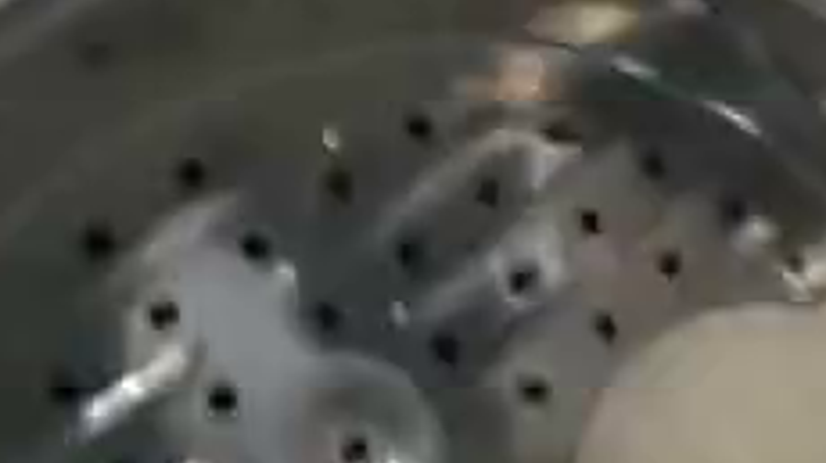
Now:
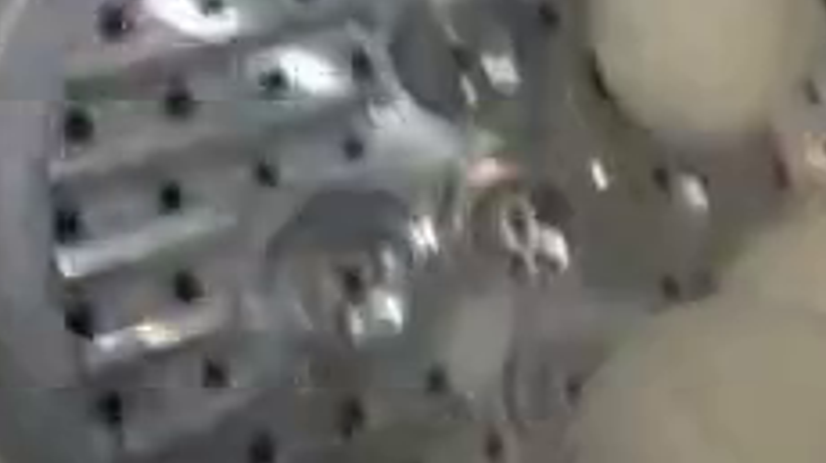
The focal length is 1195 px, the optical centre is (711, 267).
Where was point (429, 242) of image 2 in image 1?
out of view
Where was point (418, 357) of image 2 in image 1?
out of view
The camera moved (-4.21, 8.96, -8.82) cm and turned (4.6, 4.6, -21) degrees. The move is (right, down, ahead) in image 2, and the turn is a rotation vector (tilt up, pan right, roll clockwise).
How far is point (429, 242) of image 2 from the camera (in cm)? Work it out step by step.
In image 1: out of view, so can't triangulate
Depth by eye ≈ 33.5 cm
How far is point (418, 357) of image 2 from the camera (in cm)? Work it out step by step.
In image 1: out of view, so can't triangulate
Depth by eye ≈ 32.9 cm
